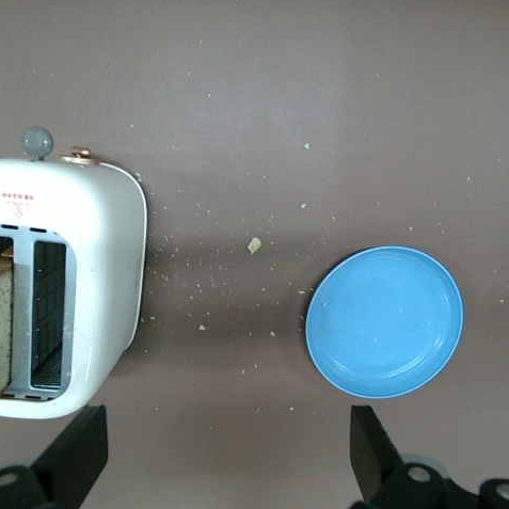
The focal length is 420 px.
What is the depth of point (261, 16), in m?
0.455
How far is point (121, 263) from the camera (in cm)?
38.5
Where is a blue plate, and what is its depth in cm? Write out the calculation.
Position in the image: (385, 321)
Endpoints: (304, 322), (462, 322)
Apparent size = 462 − 304 = 158 px
True size ≈ 20.3 cm
Depth = focal length × true size / apparent size = 420 × 20.3 / 158 = 54.0 cm
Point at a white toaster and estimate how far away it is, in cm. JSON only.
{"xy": [94, 264], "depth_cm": 33.4}
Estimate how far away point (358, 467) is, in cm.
13.8
